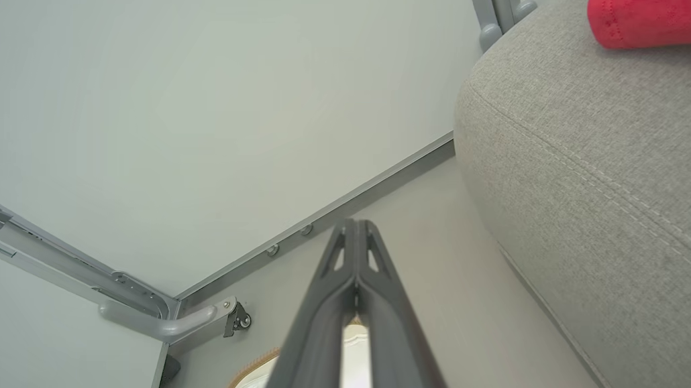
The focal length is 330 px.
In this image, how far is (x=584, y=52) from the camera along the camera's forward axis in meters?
0.238

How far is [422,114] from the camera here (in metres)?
0.646

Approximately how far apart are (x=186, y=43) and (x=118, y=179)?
0.303m

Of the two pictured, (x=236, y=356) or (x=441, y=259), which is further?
(x=236, y=356)

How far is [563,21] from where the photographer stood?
273mm

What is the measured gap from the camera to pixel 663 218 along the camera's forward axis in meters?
0.163

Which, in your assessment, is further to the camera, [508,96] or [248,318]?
[248,318]

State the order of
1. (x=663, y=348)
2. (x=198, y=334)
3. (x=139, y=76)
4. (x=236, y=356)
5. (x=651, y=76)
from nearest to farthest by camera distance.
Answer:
(x=663, y=348), (x=651, y=76), (x=139, y=76), (x=236, y=356), (x=198, y=334)

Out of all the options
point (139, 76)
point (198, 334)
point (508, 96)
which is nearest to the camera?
point (508, 96)

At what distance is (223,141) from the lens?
61.5 centimetres

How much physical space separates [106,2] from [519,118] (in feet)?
1.839

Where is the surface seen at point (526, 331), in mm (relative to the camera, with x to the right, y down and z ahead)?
(250, 190, 443)

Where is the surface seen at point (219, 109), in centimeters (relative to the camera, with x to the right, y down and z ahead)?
(-22.2, -14.8, 57.9)

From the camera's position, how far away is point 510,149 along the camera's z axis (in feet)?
0.882

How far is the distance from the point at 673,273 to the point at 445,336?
38.6 centimetres

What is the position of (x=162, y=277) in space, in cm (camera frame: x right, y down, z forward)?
(-45.2, 20.8, 79.9)

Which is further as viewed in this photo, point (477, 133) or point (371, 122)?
point (371, 122)

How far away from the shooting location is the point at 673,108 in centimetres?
17.5

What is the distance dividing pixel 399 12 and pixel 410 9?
0.058 ft

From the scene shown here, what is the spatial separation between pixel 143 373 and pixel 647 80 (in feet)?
2.892

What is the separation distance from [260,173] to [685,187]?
61.4 cm

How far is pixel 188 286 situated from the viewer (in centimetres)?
83.2

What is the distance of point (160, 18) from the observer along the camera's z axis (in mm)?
483
